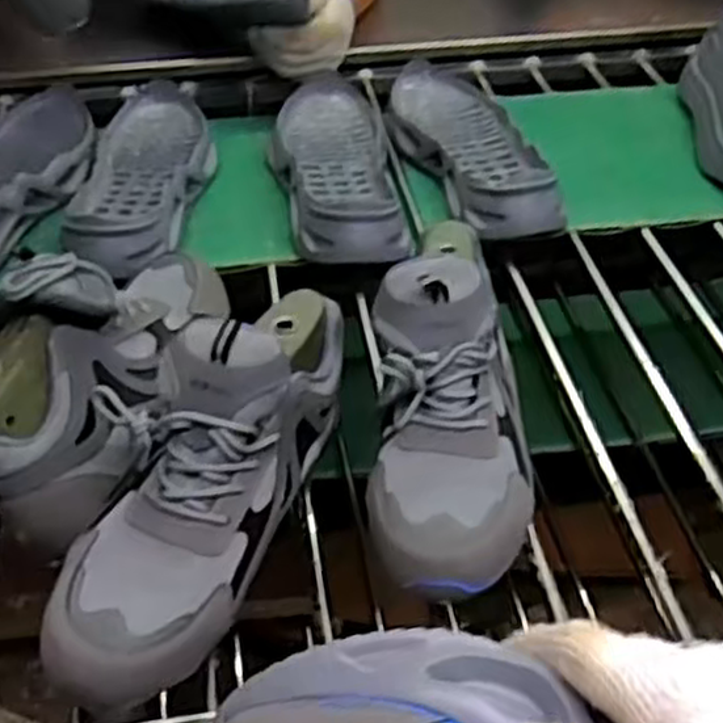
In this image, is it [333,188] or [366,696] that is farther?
[333,188]

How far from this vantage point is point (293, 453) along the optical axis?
1.897 ft

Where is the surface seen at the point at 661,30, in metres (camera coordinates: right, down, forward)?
(0.378, -0.416, 1.174)

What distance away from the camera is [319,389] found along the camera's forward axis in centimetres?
59.7

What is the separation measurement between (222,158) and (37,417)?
1.690ft

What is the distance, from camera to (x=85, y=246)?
0.777 m

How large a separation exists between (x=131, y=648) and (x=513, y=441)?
269 mm

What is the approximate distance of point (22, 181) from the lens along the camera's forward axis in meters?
0.865

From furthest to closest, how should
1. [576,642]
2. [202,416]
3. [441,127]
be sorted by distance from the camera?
[441,127] > [202,416] > [576,642]

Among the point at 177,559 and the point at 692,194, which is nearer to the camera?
the point at 177,559

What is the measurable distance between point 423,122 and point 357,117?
0.073m

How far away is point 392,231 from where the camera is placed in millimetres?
831

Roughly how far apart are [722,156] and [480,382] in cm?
48.5

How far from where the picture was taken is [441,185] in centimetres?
93.2

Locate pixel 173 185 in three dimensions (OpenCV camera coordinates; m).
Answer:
(-0.173, -0.163, 0.859)

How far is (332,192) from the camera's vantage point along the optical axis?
88.6 cm

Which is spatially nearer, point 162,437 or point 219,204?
point 162,437

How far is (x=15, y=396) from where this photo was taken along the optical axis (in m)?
0.558

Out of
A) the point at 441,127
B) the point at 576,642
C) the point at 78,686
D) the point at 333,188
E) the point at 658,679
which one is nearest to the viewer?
the point at 658,679

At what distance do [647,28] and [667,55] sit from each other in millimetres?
48

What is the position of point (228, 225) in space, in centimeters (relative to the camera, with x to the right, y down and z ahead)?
(-12.9, -13.3, 90.5)

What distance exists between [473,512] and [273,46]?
65.4 cm

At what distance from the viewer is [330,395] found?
61.1 cm
